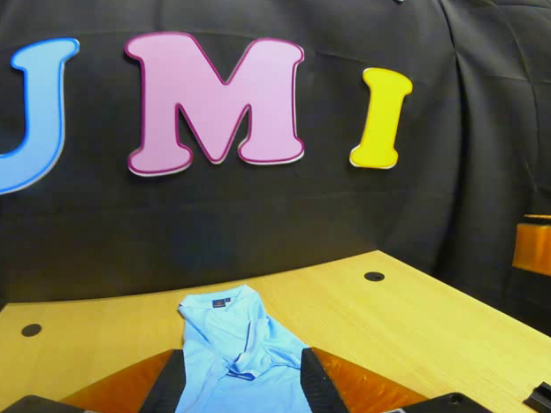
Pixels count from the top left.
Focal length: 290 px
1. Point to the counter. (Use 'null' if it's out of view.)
429,335
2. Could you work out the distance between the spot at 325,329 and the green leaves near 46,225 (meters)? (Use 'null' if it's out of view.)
null
